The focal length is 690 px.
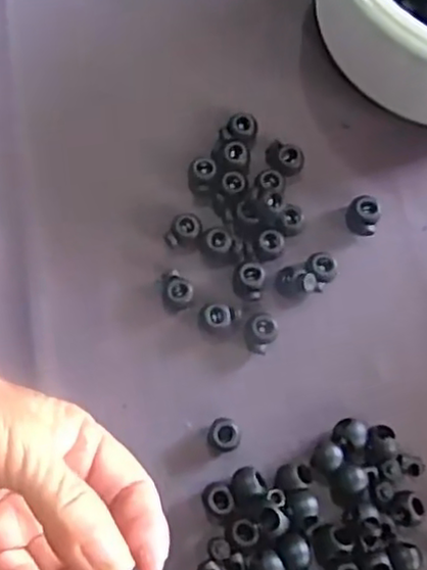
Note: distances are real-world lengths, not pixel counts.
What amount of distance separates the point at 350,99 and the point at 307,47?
3.6 cm

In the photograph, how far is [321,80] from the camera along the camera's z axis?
37.3 cm

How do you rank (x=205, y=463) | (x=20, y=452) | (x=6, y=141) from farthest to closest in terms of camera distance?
1. (x=6, y=141)
2. (x=205, y=463)
3. (x=20, y=452)

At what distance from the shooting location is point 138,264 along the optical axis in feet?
1.119

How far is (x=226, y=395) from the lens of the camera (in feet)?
1.079

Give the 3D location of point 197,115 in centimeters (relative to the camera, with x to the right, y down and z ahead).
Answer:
(-0.9, -8.8, 36.3)

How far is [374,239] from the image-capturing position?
1.151ft

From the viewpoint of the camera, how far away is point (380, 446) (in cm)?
31.7

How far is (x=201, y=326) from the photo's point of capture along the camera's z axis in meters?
0.334

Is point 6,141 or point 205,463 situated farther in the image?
point 6,141

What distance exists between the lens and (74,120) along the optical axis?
1.187 feet

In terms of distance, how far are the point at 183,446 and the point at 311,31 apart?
9.02 inches

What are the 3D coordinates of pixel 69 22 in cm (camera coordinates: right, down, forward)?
(-7.9, -14.3, 37.4)

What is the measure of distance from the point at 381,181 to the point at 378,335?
0.079 meters

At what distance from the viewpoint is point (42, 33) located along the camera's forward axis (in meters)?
0.372

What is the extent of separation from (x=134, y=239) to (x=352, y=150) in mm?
123

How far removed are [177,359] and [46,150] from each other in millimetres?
130

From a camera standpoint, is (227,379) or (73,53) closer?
(227,379)

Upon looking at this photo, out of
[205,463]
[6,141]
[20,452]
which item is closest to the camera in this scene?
[20,452]

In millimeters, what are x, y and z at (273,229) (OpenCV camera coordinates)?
(29, -27, 341)

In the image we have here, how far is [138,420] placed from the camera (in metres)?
0.322

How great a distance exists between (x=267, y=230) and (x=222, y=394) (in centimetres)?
8.3

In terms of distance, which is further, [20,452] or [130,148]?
[130,148]
